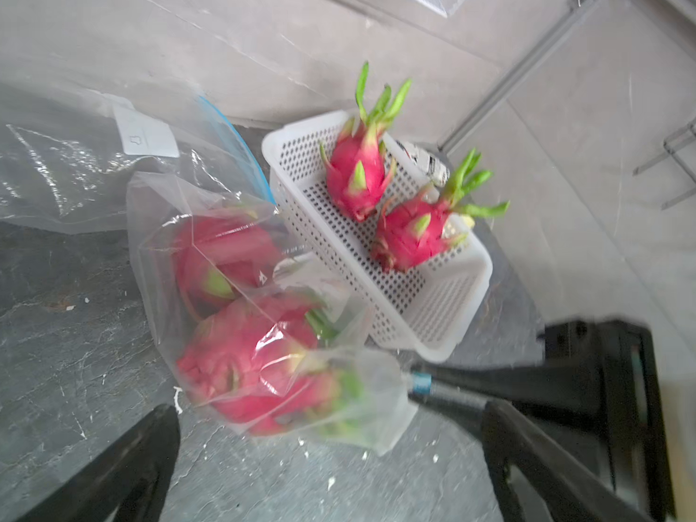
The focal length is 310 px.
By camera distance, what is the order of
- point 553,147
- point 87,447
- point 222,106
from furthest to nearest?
1. point 553,147
2. point 222,106
3. point 87,447

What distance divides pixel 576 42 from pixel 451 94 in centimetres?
26.4

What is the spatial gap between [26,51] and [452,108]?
829 millimetres

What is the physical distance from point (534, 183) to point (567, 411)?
0.788 metres

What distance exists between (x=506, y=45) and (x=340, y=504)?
0.861m

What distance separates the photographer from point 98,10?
1.155 ft

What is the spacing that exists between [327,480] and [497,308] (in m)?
0.480

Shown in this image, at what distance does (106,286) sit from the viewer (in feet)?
1.071

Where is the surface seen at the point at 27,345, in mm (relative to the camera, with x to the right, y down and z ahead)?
(-294, 72, 274)

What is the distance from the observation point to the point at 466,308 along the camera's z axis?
1.494 ft

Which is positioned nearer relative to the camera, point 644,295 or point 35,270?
point 35,270

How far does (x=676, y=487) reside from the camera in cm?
12.7

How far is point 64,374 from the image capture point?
10.99 inches

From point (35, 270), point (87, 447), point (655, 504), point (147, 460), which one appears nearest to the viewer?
point (147, 460)

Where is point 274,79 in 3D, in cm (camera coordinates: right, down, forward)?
(-12.9, -29.7, 53.0)

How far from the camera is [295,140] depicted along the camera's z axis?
1.450 ft

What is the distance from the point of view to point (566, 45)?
70.9 cm

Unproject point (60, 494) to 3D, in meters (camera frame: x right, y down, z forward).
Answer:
(-0.059, 0.045, 0.063)

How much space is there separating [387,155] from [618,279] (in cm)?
56.8

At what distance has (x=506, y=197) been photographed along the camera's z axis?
0.862 metres

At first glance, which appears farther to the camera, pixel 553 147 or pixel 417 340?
pixel 553 147

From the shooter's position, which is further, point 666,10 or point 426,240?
point 666,10

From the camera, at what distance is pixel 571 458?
0.252 ft
